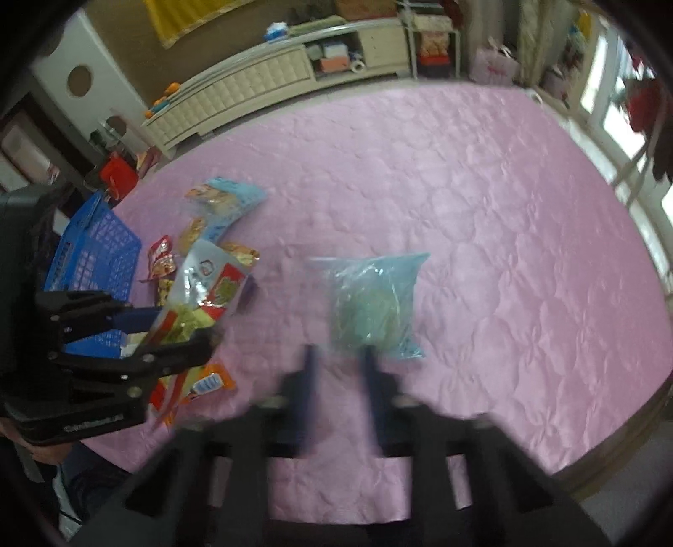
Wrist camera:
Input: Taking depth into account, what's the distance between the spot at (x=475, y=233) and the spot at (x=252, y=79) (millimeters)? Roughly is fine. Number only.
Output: 1607
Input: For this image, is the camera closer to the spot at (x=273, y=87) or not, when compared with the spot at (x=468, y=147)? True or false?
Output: false
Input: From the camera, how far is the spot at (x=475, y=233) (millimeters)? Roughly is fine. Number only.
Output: 213
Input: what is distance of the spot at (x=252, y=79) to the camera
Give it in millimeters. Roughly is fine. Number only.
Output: 1081
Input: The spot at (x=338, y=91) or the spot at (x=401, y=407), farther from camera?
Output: spot at (x=338, y=91)
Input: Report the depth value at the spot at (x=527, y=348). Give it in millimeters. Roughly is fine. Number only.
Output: 167
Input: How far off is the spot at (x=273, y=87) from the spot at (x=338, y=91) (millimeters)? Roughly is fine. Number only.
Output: 420
